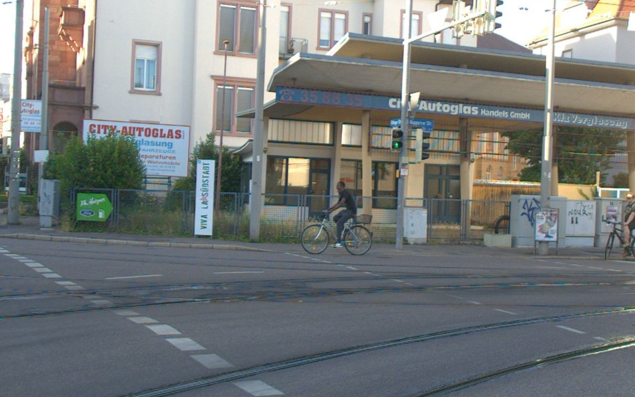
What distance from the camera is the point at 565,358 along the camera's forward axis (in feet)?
26.2

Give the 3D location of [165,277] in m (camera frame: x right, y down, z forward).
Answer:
(-2.44, 1.21, 13.21)

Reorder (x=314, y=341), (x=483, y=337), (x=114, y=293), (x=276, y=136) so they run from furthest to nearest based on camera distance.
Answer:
1. (x=276, y=136)
2. (x=114, y=293)
3. (x=483, y=337)
4. (x=314, y=341)

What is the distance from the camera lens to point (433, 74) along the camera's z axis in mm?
23906

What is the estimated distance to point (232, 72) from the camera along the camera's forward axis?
138 ft

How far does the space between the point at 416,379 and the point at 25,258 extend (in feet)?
34.7

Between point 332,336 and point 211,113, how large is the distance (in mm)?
34034

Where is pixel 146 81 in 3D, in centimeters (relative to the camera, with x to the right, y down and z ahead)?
(-861, -561, 4114)

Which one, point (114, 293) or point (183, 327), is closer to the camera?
point (183, 327)

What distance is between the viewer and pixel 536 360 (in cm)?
786

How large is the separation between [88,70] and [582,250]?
84.7 feet

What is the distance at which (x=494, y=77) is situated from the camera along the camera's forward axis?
24470 millimetres

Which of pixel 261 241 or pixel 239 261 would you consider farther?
pixel 261 241

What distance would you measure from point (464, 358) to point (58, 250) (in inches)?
482

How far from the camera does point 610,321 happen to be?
10357 mm

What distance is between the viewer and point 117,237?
21941 mm

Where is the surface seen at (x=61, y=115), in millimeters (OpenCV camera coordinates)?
(-12430, -3841, 39756)

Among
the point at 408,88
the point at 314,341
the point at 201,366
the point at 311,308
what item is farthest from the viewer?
the point at 408,88

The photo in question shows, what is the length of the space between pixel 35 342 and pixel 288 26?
4352 cm

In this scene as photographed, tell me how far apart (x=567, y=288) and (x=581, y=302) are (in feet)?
5.80

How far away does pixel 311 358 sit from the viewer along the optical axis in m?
7.48

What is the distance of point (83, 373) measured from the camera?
21.0 ft
